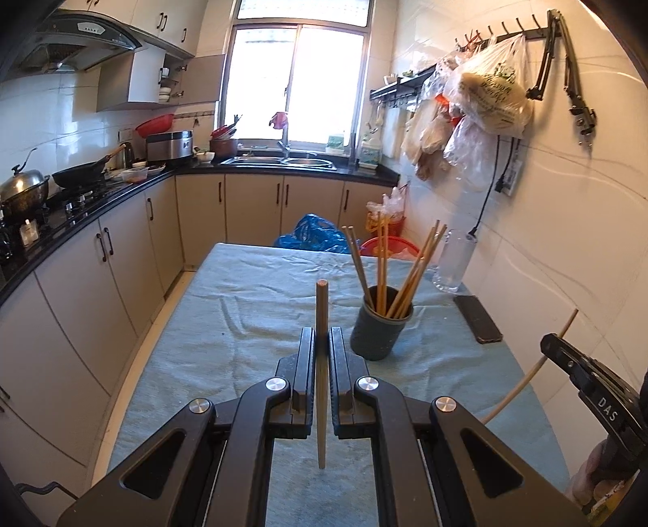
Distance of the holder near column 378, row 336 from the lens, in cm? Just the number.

35.8

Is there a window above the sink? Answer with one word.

Yes

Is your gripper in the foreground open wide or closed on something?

The gripper is closed on a thin wooden stick.

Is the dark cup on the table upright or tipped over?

The dark cup is standing upright.

